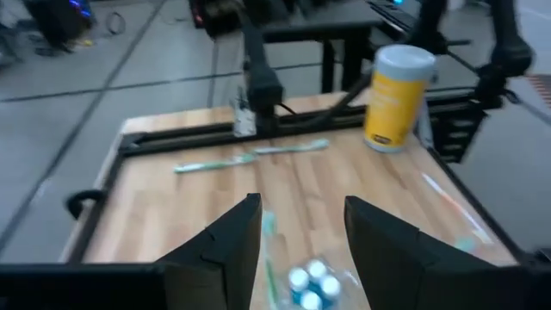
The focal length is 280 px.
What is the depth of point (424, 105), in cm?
66.2
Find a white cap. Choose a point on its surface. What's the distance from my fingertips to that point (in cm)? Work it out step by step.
Where the fingertips would meet: pixel (303, 206), depth ≈ 11.0 cm
White cap: pixel (297, 274), depth ≈ 35.6 cm
Forward = object depth − fingertip depth = 35.6 − 11.0 = 24.6 cm
Right of the fingertips ≈ 1.5 cm
Down from the fingertips ≈ 13.0 cm
Distance = √(forward² + right² + down²) = √(24.6² + 1.5² + 13.0²) = 27.9 cm
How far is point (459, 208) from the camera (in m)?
0.52
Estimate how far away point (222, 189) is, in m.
0.60
